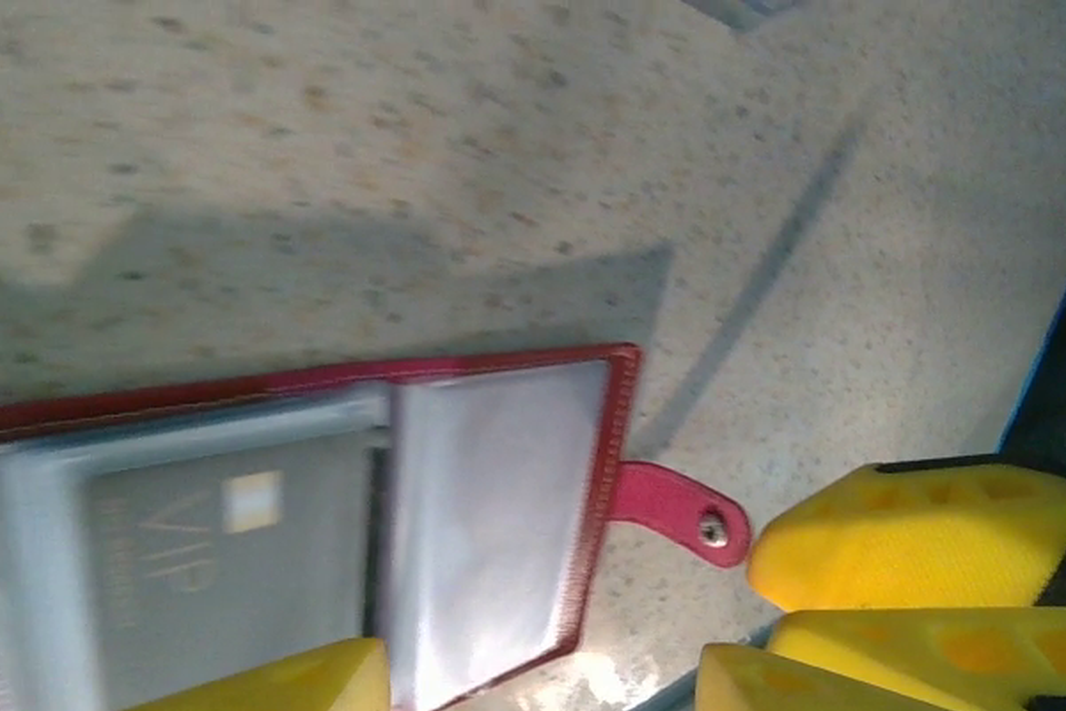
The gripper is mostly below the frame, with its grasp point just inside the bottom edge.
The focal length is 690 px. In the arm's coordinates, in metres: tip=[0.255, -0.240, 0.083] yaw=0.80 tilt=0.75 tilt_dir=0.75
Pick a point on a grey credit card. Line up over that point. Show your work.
Grey credit card: at (231, 566)
Spot straight below the gripper: (331, 494)
Error right in the picture ≈ -0.021 m
Error up in the picture ≈ -0.007 m
Picture right, in the arm's axes = (cos(yaw), sin(yaw)) = (cos(0.80), sin(0.80)) = (0.697, 0.717)
Picture up, in the arm's axes = (-sin(yaw), cos(yaw)) = (-0.717, 0.697)
Move = error right × picture right + error up × picture up = -0.021 × (0.697, 0.717) + (-0.007) × (-0.717, 0.697) = (-0.010, -0.020) m
New position = tip + move = (0.255, -0.240) + (-0.010, -0.020) = (0.245, -0.260) m
Length of the move = √((-0.010)² + (-0.020)²) = 0.022 m
Lined up before moving (within 0.02 m)? 0.022 ≥ 0.02, so no
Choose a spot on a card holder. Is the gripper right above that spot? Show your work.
Card holder: at (614, 463)
Spot straight below the gripper: (331, 494)
Error right in the picture ≈ 0.085 m
Error up in the picture ≈ -0.032 m (measured parallel to the ground, though from here the point appears above the landing spot)
Picture right, in the arm's axes = (cos(yaw), sin(yaw)) = (cos(0.80), sin(0.80)) = (0.697, 0.717)
Picture up, in the arm's axes = (-sin(yaw), cos(yaw)) = (-0.717, 0.697)
Move = error right × picture right + error up × picture up = 0.085 × (0.697, 0.717) + (-0.032) × (-0.717, 0.697) = (0.082, 0.039) m
New position = tip + move = (0.255, -0.240) + (0.082, 0.039) = (0.337, -0.201) m
Length of the move = √(0.082² + 0.039²) = 0.091 m
Lined up (within 0.02 m)? 0.091 ≥ 0.02, so no
